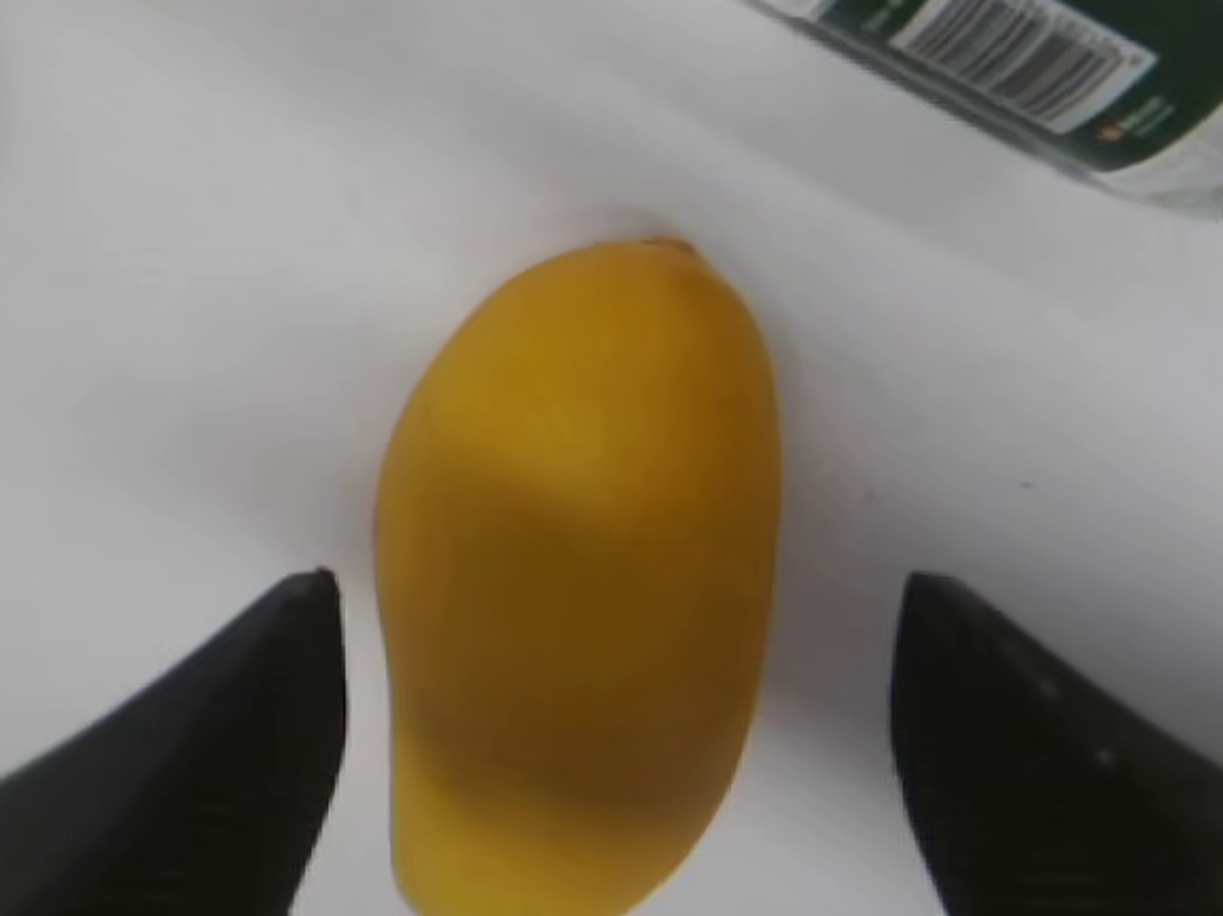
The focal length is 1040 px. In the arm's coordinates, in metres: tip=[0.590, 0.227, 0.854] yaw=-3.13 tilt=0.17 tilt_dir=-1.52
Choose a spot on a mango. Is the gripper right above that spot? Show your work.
Mango: pixel (586, 577)
Spot straight below the gripper: (612, 556)
Gap right in the picture: about -0.004 m
Gap up in the picture: about -0.003 m
Picture right, in the arm's axes = (cos(yaw), sin(yaw)) = (cos(-3.13), sin(-3.13)) = (-1.000, -0.012)
Picture up, in the arm's axes = (-sin(yaw), cos(yaw)) = (0.012, -1.000)
Move = gap right * picture right + gap up * picture up = -0.004 * (-1.000, -0.012) + (-0.003) * (0.012, -1.000) = (0.004, 0.003) m
Target = tip + move = (0.590, 0.227) + (0.004, 0.003) = (0.594, 0.230) m
Length of the move = sqrt(0.004^2 + 0.003^2) = 0.005 m
Lined up (within 0.02 m)? 0.005 < 0.02, so yes
